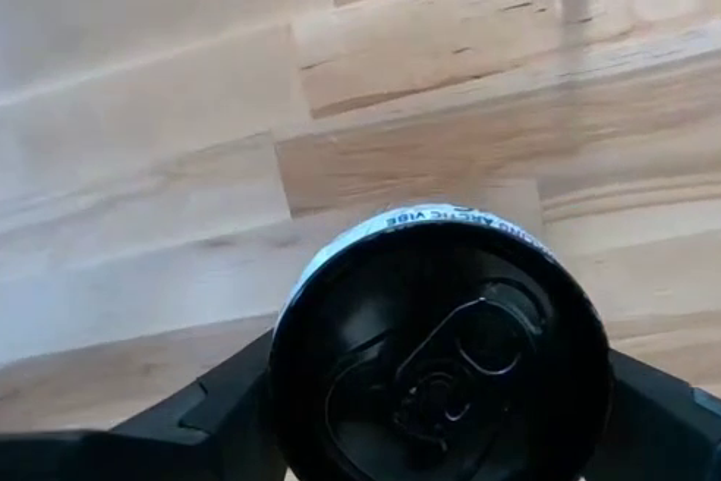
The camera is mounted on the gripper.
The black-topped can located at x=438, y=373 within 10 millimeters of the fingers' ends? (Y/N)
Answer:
N
